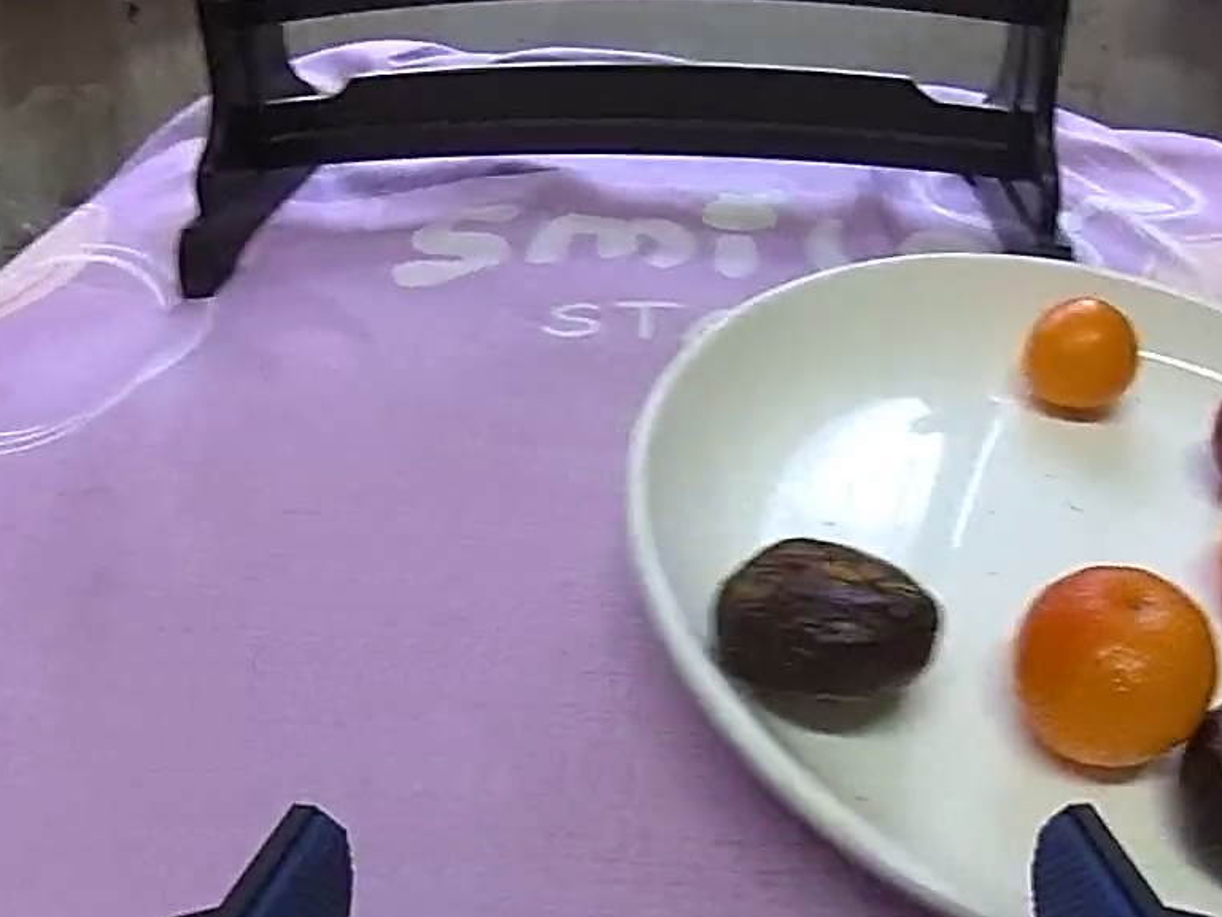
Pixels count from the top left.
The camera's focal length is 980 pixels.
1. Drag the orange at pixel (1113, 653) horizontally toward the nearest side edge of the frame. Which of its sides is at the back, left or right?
Left
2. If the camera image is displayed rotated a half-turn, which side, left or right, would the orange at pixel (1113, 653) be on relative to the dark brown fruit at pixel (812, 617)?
Left
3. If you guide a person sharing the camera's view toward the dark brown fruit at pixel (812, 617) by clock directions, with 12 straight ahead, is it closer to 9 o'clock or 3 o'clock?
3 o'clock
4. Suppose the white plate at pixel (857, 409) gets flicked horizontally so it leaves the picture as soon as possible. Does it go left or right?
Right
